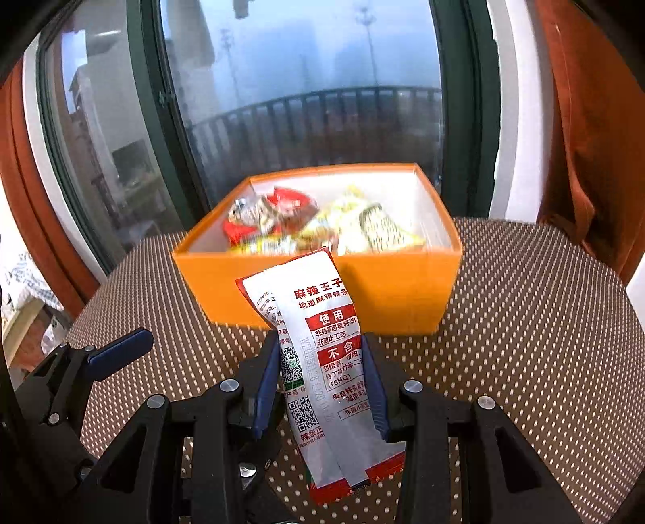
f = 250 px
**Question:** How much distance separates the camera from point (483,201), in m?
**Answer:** 0.502 m

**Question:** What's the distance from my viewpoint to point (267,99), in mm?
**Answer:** 492 mm

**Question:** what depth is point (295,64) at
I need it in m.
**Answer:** 0.423 m

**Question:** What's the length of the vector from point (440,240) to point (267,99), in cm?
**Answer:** 54.1 cm

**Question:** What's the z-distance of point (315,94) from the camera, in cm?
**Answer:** 47.4 cm

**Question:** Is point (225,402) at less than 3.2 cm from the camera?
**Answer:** no

